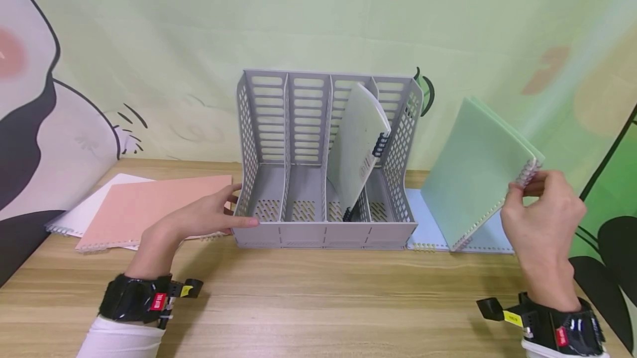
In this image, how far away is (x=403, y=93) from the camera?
1.726ft

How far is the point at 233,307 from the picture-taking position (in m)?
0.415

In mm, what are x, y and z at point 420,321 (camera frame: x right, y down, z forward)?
(159, 258, 420)

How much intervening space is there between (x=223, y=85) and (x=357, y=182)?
1.110 ft

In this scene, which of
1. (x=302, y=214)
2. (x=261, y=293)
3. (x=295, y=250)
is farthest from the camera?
(x=302, y=214)

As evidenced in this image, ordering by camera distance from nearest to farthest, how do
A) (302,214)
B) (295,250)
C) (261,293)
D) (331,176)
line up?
(261,293)
(295,250)
(302,214)
(331,176)

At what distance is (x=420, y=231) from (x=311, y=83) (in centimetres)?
40.4

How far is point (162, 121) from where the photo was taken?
56.5cm

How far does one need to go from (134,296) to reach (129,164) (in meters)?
0.465

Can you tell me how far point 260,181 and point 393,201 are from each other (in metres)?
0.319

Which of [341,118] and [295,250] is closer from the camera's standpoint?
[295,250]

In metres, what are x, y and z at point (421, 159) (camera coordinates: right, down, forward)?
(0.253, -0.056, 0.660)

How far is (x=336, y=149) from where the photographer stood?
1.976 ft

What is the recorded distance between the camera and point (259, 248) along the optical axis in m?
0.499

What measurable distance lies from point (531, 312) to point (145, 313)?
1.547 feet

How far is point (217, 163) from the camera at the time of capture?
2.230 ft

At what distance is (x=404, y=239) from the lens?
49.4cm

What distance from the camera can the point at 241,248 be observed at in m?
0.494

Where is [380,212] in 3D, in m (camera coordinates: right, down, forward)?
(0.130, 0.086, 0.584)

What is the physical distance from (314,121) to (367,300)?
15.96 inches

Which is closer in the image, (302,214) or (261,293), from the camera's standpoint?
(261,293)

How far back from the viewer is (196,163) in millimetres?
667
